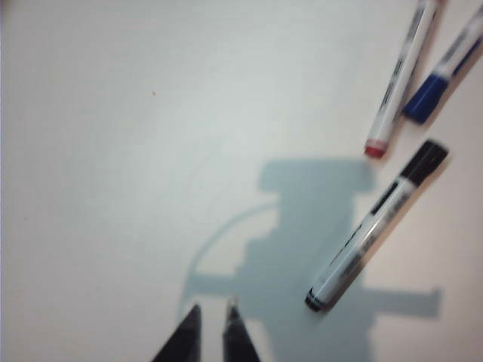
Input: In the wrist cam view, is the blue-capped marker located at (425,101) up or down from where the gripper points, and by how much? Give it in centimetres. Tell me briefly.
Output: Approximately 1.4 cm up.
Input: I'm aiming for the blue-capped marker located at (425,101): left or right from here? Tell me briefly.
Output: right
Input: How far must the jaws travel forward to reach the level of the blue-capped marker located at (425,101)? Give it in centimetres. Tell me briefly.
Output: 16.8 cm along the approach axis.
